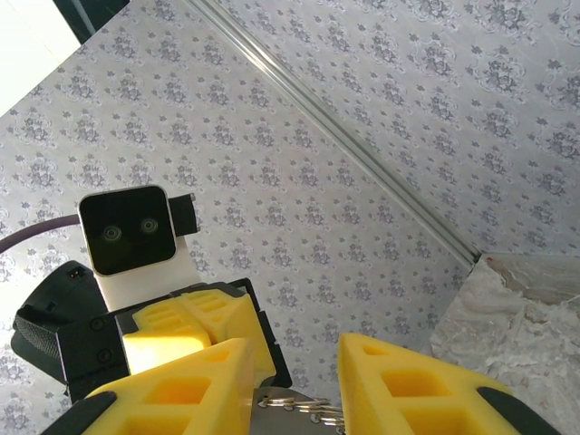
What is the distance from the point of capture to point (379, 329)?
2.643ft

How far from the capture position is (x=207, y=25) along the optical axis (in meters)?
0.750

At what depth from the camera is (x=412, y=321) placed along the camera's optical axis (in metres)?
0.829

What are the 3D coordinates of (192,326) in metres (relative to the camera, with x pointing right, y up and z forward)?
(-0.035, -0.038, 0.124)

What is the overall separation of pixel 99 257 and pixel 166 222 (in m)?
0.036

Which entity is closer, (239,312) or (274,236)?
(239,312)

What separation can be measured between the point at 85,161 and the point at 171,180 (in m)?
0.162

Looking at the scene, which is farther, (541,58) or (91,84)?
(91,84)

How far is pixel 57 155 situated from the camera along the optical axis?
26.10 inches

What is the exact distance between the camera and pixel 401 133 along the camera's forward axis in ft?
2.239

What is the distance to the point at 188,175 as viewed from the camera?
2.371ft

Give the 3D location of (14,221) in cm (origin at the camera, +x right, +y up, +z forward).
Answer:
(-50.4, -0.7, 63.7)

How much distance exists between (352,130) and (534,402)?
1.895 ft

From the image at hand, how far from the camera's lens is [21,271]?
2.084 feet

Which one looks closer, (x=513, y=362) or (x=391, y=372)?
(x=391, y=372)

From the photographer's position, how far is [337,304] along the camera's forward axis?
78.4 centimetres

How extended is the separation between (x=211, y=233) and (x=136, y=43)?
414mm
